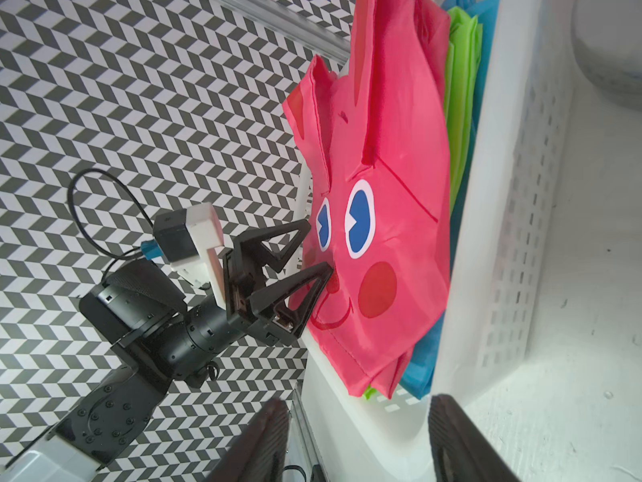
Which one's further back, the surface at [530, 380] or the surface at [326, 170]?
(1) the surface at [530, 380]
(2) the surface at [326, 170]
(2)
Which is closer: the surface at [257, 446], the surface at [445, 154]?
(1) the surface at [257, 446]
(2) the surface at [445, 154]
(1)
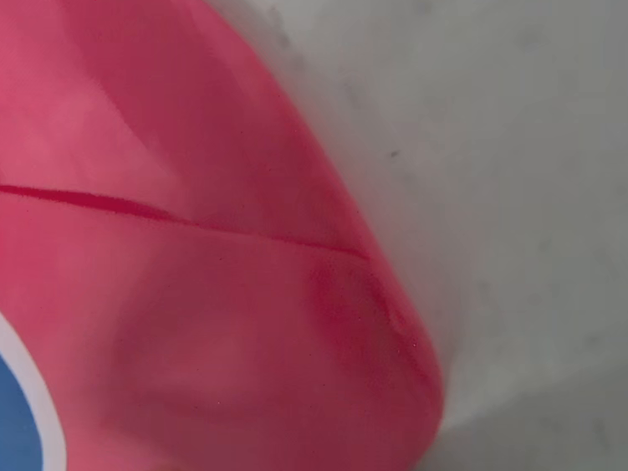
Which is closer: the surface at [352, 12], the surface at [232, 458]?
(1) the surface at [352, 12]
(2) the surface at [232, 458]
(1)
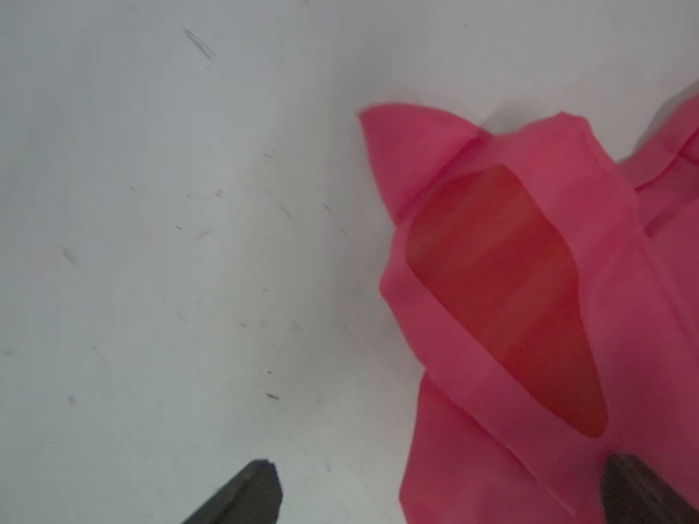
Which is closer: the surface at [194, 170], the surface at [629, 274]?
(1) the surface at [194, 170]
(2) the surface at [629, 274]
(2)
